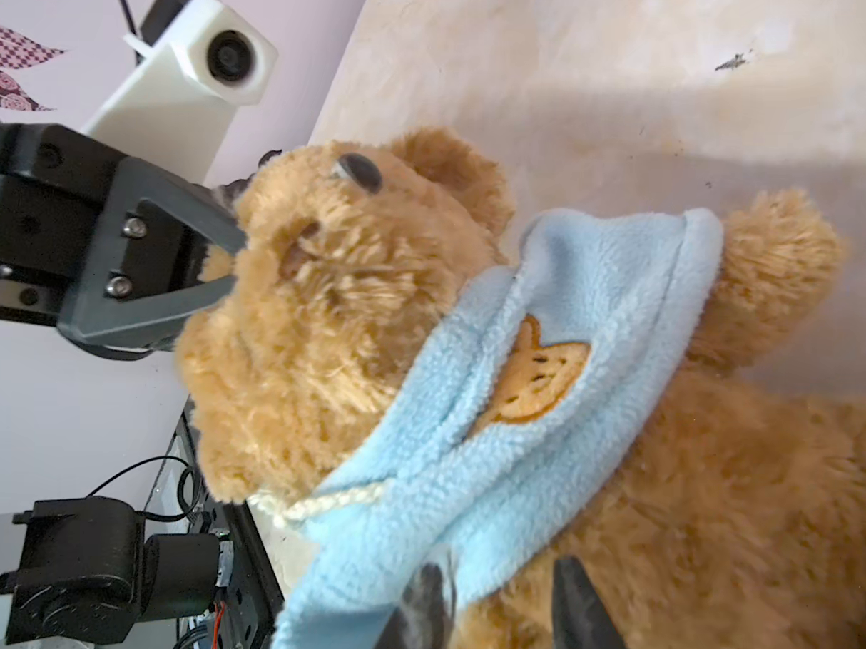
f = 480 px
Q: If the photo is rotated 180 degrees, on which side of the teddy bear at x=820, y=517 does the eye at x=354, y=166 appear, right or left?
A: right
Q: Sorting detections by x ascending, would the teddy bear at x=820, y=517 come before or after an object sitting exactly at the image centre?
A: after
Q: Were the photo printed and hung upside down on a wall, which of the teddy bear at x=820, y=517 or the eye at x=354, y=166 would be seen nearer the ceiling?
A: the teddy bear
